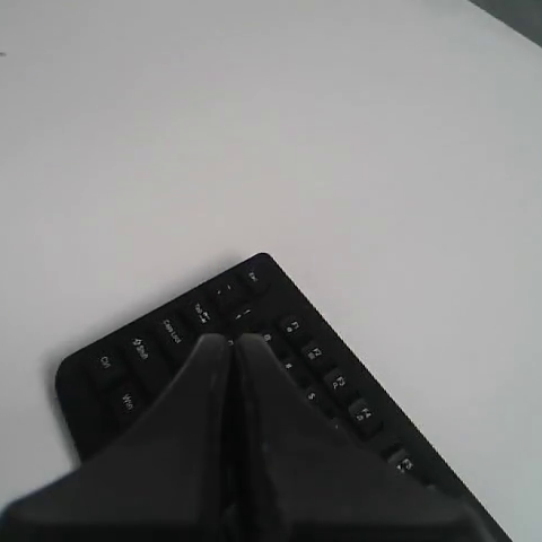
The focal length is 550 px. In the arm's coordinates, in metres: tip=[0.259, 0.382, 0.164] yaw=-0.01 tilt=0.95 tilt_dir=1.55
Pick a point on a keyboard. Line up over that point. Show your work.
Keyboard: pixel (134, 353)
Spot straight below the gripper: (210, 524)
Offset right in the image ≈ -0.043 m
Offset up in the image ≈ 0.078 m
Image right, in the arm's axes = (cos(yaw), sin(yaw)) = (cos(-0.01), sin(-0.01)) = (1.000, -0.010)
Image up, in the arm's axes = (-sin(yaw), cos(yaw)) = (0.010, 1.000)
Move = offset right * image right + offset up * image up = -0.043 * (1.000, -0.010) + 0.078 * (0.010, 1.000) = (-0.042, 0.078) m
New position = tip + move = (0.259, 0.382) + (-0.042, 0.078) = (0.217, 0.460) m
Distance to move = sqrt((-0.042)^2 + 0.078^2) = 0.089 m
Lined up before moving (within 0.02 m)? 0.089 >= 0.02, so no
